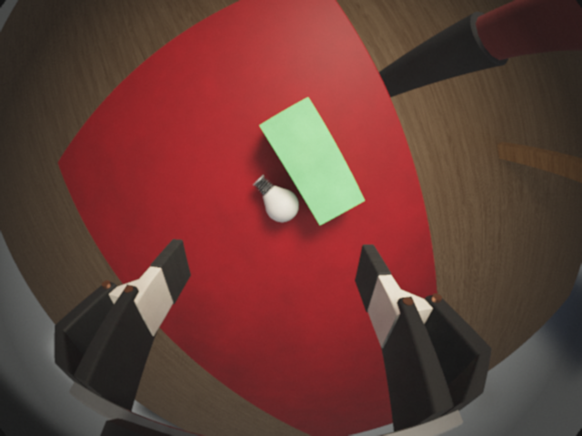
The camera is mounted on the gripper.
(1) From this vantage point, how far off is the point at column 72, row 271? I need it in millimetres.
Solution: It's 1396 mm away.
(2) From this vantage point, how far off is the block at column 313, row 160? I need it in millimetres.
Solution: It's 201 mm away.
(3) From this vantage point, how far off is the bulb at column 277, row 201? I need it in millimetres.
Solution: It's 226 mm away.
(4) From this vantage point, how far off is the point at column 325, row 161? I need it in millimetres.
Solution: It's 201 mm away.
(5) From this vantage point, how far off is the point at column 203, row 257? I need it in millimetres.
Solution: It's 288 mm away.
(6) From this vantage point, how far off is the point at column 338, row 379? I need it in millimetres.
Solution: It's 399 mm away.
